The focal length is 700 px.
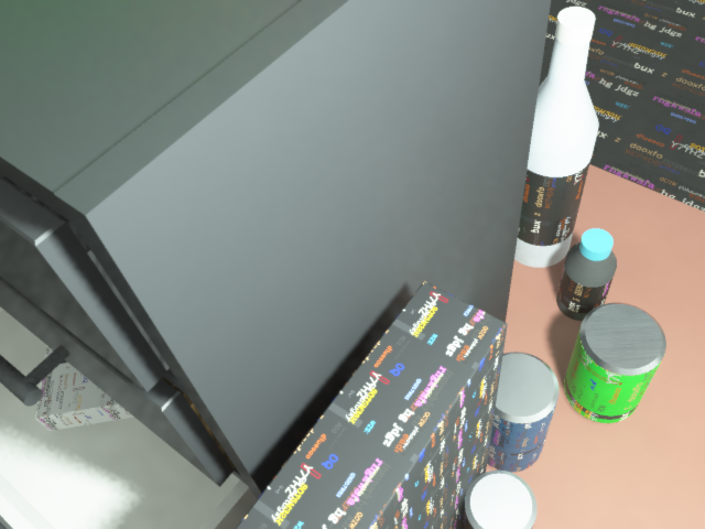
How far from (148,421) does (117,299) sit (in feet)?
0.52

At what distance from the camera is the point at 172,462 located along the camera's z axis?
0.55 m

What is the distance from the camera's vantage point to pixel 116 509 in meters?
0.53

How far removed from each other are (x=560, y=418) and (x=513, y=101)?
37.1cm

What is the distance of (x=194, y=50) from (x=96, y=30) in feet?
0.14

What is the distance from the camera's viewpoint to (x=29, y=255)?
0.25m

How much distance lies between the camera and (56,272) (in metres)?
0.24

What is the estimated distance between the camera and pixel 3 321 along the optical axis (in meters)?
0.65

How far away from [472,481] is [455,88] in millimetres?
308

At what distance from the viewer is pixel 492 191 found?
48.1 centimetres

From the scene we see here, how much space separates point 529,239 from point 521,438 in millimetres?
249

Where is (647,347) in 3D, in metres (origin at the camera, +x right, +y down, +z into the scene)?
(0.256, 0.072, 0.600)

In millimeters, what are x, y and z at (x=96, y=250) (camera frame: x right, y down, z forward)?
(-82, -4, 229)

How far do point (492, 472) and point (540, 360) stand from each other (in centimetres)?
11.1

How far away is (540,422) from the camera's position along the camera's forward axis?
22.43 inches

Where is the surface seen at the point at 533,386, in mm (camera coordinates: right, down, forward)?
(151, 101, 577)

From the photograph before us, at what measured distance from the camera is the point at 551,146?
2.112ft

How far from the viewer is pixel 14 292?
1.226 feet
